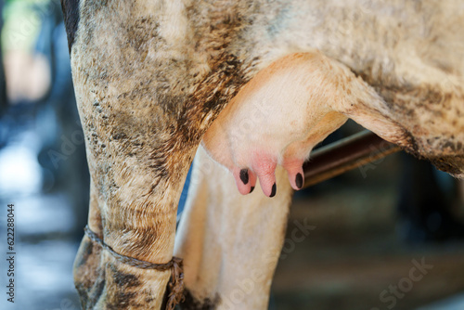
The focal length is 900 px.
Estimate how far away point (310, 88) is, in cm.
160.4
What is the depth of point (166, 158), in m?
1.619
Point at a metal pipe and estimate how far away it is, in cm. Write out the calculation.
Location: (345, 156)
Endpoints: (304, 172), (394, 144)
Apparent span = sqrt((394 - 304)^2 + (172 - 144)^2) = 94 px
Actual span: about 21.0 cm
Depth = focal length * actual span / apparent span = 900 * 21.0 / 94 = 201.1 cm
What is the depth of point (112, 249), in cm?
170.9
